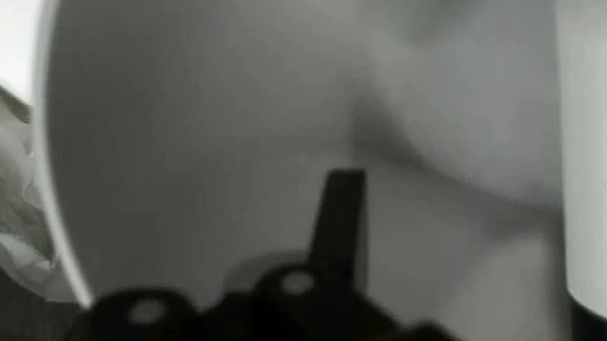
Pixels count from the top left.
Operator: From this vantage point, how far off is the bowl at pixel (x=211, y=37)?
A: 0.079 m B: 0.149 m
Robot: B
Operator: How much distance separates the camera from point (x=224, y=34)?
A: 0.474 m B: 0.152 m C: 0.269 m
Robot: B
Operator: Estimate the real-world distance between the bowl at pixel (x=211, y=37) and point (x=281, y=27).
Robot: 0.019 m
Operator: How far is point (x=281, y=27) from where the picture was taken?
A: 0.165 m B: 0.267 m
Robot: A
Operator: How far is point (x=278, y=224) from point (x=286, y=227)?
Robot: 0.002 m
